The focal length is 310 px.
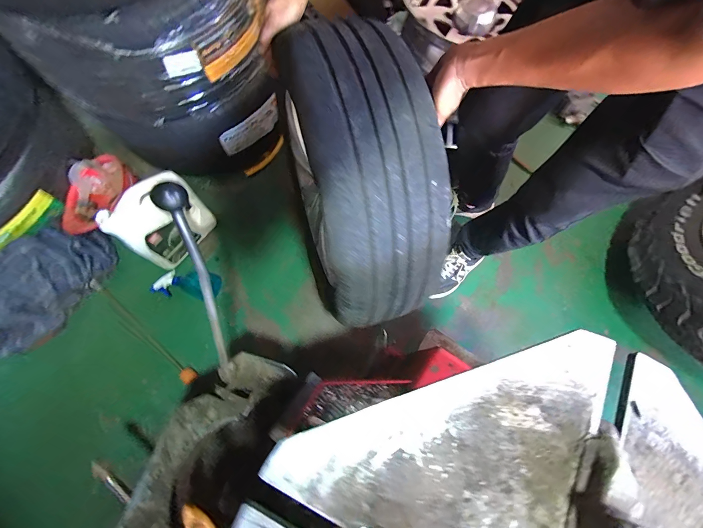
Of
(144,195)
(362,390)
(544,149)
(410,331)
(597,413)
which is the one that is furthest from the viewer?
(544,149)

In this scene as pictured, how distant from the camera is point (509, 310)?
1018 millimetres

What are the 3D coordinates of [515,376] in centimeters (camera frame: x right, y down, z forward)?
(19.1, 13.1, 36.4)

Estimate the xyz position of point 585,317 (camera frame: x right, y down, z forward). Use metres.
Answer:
(0.755, 0.170, 1.006)

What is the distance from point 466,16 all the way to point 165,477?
4.019ft

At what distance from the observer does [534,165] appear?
53.98 inches

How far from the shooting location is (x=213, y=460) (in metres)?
0.788

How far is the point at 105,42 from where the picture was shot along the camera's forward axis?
0.631 m

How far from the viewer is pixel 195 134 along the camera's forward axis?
927mm

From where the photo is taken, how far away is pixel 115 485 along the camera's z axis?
57.4 cm

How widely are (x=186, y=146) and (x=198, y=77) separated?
0.786 feet

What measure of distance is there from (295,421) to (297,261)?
23.57 inches

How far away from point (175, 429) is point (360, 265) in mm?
467

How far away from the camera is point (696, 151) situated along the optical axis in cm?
39.2

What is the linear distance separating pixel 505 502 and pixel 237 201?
104.3cm

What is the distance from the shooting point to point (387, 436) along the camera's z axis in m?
0.341

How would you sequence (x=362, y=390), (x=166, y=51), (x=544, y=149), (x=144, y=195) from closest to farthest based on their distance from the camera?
(x=362, y=390), (x=166, y=51), (x=144, y=195), (x=544, y=149)

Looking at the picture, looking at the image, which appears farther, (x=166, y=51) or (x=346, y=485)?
(x=166, y=51)

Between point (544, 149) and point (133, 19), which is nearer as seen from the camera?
point (133, 19)

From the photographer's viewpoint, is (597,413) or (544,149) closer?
(597,413)

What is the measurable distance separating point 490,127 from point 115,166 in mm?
1114

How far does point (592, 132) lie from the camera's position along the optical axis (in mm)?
503

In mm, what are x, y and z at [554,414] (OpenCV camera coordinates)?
(227, 169, 351)
